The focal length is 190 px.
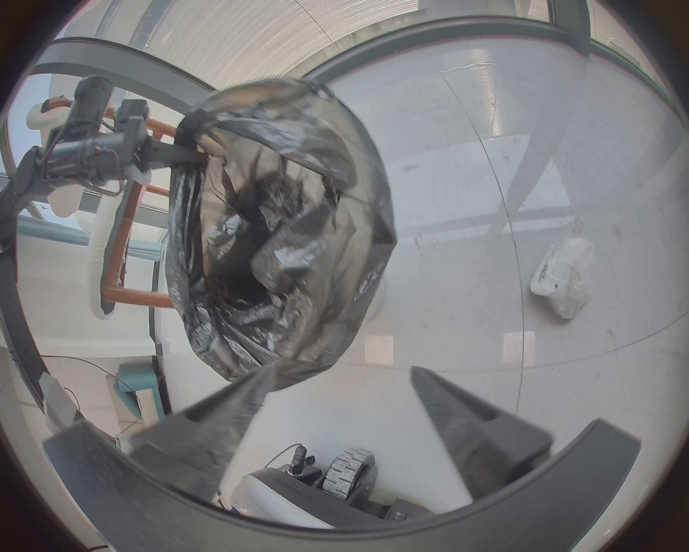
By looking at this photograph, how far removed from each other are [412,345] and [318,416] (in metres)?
0.29

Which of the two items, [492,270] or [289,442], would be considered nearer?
[492,270]

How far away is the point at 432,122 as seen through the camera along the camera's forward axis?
327 millimetres

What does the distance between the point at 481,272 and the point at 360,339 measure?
0.836 feet

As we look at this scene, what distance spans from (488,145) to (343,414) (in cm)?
64.4

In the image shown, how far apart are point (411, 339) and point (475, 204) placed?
10.63 inches

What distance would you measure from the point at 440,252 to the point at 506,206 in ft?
0.50

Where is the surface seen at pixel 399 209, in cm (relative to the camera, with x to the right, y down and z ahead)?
(11.4, -13.8, 35.4)

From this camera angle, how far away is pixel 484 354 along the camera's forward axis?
244 millimetres

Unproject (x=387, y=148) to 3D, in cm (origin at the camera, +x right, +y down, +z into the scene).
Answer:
(10.6, -30.5, 37.9)

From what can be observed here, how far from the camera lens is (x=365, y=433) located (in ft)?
1.04

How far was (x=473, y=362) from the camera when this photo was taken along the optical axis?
0.819 ft

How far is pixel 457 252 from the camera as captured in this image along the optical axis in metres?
0.29

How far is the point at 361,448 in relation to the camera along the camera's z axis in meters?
0.32

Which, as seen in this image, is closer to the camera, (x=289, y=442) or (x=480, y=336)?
(x=480, y=336)

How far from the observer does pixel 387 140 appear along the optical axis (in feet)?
1.25

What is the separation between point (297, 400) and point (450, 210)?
54.8 centimetres

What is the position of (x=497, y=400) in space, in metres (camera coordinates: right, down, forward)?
(0.252, 0.200, 0.213)

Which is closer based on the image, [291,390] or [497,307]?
[497,307]

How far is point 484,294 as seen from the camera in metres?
0.26

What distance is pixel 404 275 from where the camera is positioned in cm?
33.5
